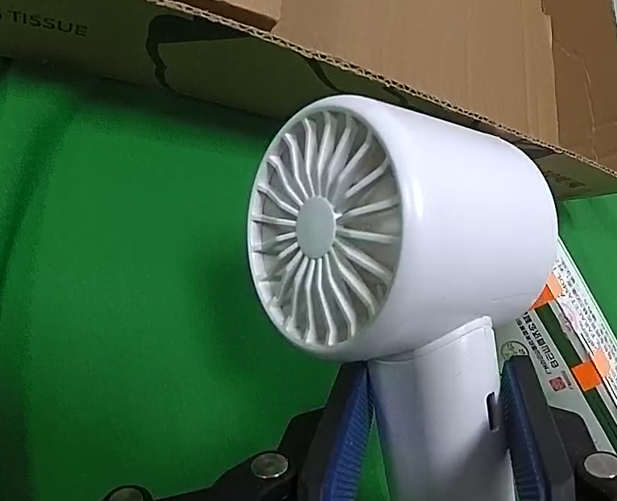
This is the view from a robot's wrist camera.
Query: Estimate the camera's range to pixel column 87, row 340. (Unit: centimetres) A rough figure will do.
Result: It's roughly 17 cm from the lens.
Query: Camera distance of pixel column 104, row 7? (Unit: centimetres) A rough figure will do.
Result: Looks like 14 cm.
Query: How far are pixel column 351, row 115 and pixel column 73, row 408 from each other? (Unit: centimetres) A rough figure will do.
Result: Somewhere around 14 cm.
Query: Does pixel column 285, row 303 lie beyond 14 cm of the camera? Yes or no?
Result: no
